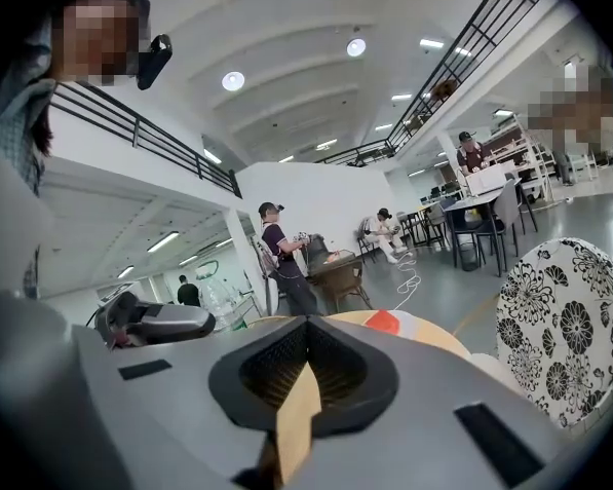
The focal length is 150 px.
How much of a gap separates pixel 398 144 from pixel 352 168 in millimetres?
2682

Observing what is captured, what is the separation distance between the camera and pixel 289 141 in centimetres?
522.1

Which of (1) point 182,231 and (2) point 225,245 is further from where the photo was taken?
(2) point 225,245

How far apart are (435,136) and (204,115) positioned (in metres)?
6.178

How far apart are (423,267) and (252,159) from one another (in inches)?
244.01

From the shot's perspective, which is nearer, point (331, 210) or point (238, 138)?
point (331, 210)

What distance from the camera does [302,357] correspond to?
9.7 cm

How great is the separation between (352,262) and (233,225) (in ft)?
9.219

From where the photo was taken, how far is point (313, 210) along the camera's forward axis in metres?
3.517

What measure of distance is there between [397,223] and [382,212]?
76.8 cm

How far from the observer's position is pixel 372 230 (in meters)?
2.912

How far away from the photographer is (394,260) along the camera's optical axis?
2549mm

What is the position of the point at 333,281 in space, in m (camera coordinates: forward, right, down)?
(1.426, 0.250, 0.347)

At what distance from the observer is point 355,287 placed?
56.59 inches

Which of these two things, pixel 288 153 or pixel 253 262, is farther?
pixel 288 153

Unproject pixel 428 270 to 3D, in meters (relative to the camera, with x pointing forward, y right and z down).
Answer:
(1.746, 1.624, 0.348)

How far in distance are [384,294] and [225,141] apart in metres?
5.773

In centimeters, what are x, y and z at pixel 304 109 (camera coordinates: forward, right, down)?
(428.7, -8.0, -461.4)

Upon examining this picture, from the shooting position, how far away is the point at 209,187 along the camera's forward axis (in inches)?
104.07

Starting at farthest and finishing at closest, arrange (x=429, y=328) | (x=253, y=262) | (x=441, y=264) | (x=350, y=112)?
(x=350, y=112), (x=253, y=262), (x=441, y=264), (x=429, y=328)

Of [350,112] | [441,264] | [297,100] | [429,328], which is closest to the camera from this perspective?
[429,328]

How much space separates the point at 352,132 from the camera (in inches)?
203.67

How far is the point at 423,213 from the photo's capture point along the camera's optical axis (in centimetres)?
252.2
